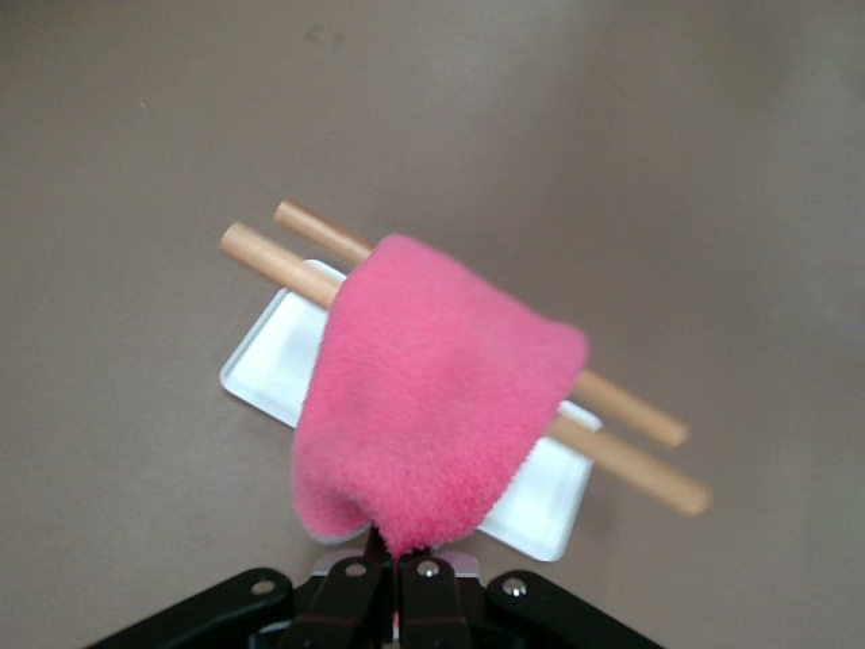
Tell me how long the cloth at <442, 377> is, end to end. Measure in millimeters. Somewhere around 100 millimeters.
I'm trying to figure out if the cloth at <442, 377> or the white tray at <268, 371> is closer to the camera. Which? the cloth
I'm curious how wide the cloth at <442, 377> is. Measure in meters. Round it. About 0.07 meters.
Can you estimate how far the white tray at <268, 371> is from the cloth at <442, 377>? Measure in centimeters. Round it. Close to 20 centimeters.
